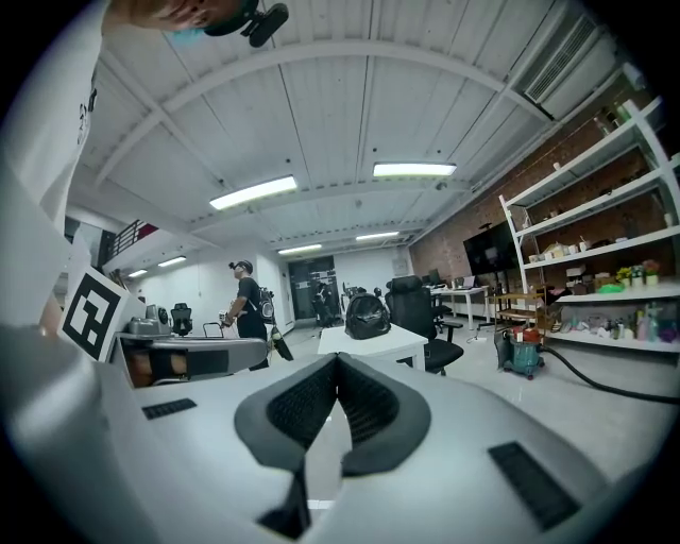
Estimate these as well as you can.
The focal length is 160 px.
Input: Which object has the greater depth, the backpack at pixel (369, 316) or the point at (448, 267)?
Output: The point at (448, 267)
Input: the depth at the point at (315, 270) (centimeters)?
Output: 536.9 centimeters
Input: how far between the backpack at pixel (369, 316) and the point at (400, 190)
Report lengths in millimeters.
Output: 2463 millimeters
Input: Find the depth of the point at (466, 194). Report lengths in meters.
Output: 2.674 meters
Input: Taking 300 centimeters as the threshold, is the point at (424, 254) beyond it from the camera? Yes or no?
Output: Yes
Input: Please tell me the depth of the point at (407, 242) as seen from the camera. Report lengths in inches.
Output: 208.4 inches
